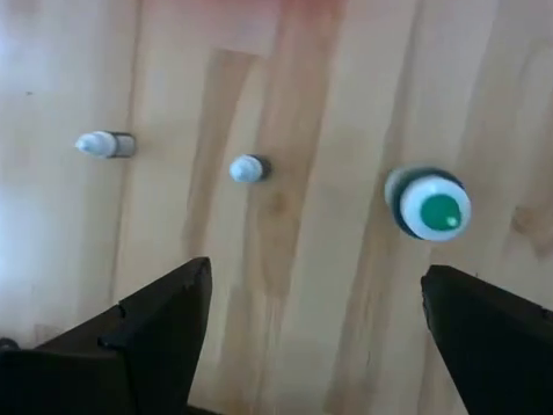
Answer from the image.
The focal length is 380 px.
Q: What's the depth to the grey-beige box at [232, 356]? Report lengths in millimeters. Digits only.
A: Can't see any grey-beige box.
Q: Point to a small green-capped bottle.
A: [430, 208]
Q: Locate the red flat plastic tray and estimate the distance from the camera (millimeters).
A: Can't see any red flat plastic tray.
